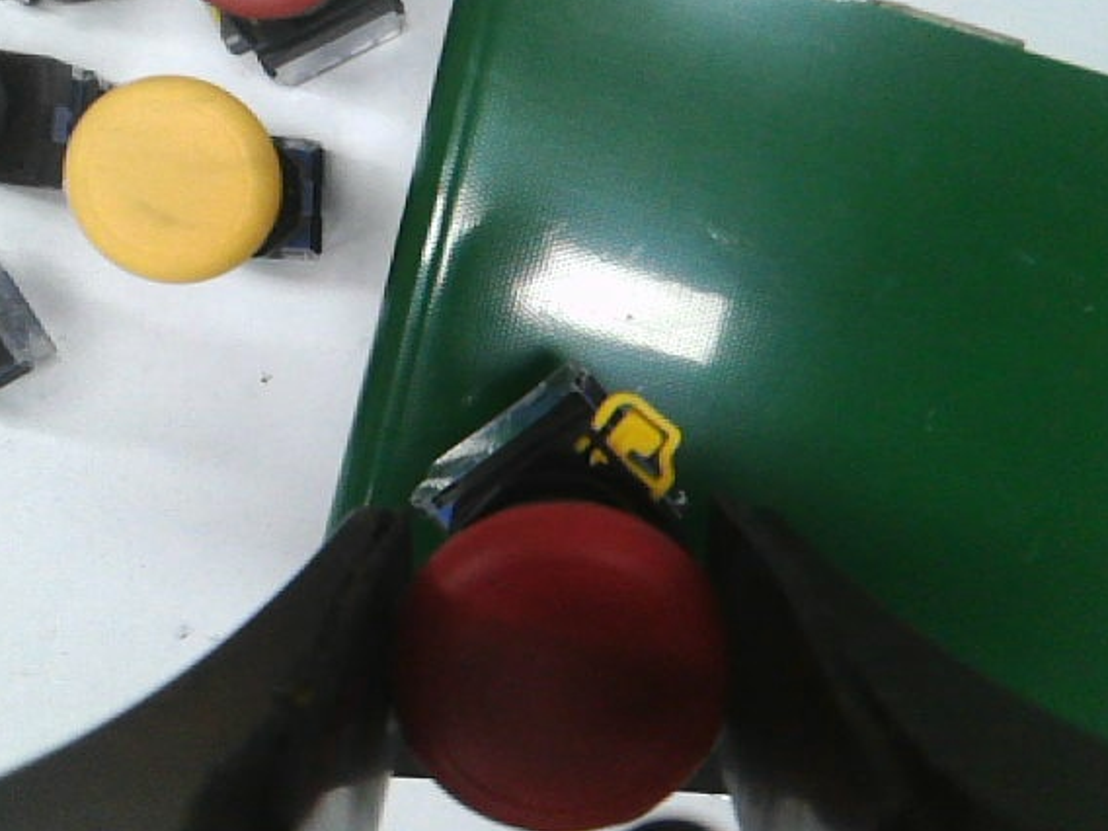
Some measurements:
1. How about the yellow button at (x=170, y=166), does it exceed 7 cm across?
no
